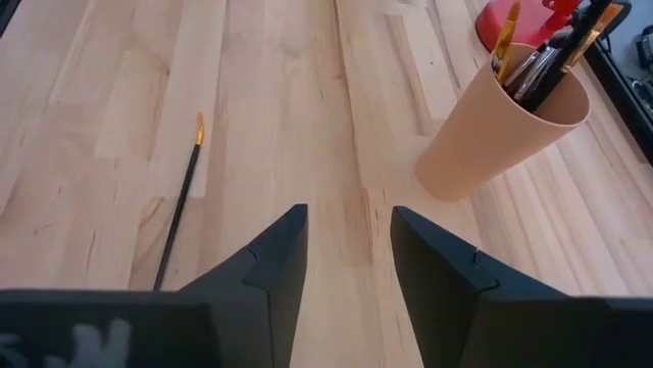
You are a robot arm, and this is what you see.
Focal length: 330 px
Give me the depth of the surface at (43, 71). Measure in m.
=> Approximately 0.299 metres.
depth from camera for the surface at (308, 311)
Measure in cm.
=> Around 24.9 centimetres.
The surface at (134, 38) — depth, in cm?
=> Roughly 33.8 centimetres.
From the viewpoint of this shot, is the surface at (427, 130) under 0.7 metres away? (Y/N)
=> Y
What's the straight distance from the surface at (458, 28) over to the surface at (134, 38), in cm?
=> They're about 41.3 centimetres apart.
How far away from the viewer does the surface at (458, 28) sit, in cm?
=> Depth: 46.5 centimetres.
